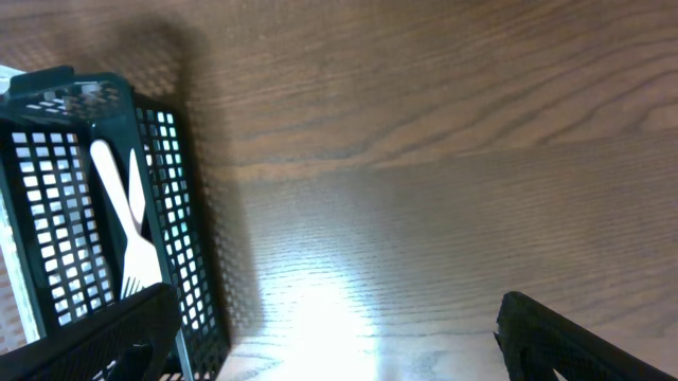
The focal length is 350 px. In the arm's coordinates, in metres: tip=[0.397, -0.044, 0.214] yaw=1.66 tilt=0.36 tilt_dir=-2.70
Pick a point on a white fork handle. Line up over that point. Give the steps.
White fork handle: at (100, 149)
Going straight down, the gripper lands at: (368, 204)
Gap right in the picture ≈ -0.264 m
Gap up in the picture ≈ 0.049 m
Picture right, in the arm's axes = (cos(yaw), sin(yaw)) = (cos(1.66), sin(1.66)) = (-0.089, 0.996)
Picture up, in the arm's axes = (-sin(yaw), cos(yaw)) = (-0.996, -0.089)
Move = gap right · picture right + gap up · picture up = -0.264 · (-0.089, 0.996) + 0.049 · (-0.996, -0.089) = (-0.025, -0.267) m
New position = tip + move = (0.397, -0.044) + (-0.025, -0.267) = (0.372, -0.311) m
Length of the move = √((-0.025)² + (-0.267)²) = 0.268 m
Already lined up (within 0.02 m)? 0.268 ≥ 0.02, so no
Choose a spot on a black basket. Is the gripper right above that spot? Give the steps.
Black basket: at (65, 109)
Going straight down, the gripper lands at: (368, 204)
Gap right in the picture ≈ -0.258 m
Gap up in the picture ≈ 0.082 m
Picture right, in the arm's axes = (cos(yaw), sin(yaw)) = (cos(1.66), sin(1.66)) = (-0.089, 0.996)
Picture up, in the arm's axes = (-sin(yaw), cos(yaw)) = (-0.996, -0.089)
Move = gap right · picture right + gap up · picture up = -0.258 · (-0.089, 0.996) + 0.082 · (-0.996, -0.089) = (-0.059, -0.264) m
New position = tip + move = (0.397, -0.044) + (-0.059, -0.264) = (0.338, -0.308) m
Length of the move = √((-0.059)² + (-0.264)²) = 0.271 m
Lined up (within 0.02 m)? 0.271 ≥ 0.02, so no
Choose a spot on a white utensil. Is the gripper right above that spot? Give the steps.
White utensil: at (142, 275)
Going straight down, the gripper lands at: (368, 204)
Gap right in the picture ≈ -0.222 m
Gap up in the picture ≈ -0.076 m
Picture right, in the arm's axes = (cos(yaw), sin(yaw)) = (cos(1.66), sin(1.66)) = (-0.089, 0.996)
Picture up, in the arm's axes = (-sin(yaw), cos(yaw)) = (-0.996, -0.089)
Move = gap right · picture right + gap up · picture up = -0.222 · (-0.089, 0.996) + (-0.076) · (-0.996, -0.089) = (0.095, -0.214) m
New position = tip + move = (0.397, -0.044) + (0.095, -0.214) = (0.492, -0.258) m
Length of the move = √(0.095² + (-0.214)²) = 0.234 m
Lined up (within 0.02 m)? 0.234 ≥ 0.02, so no
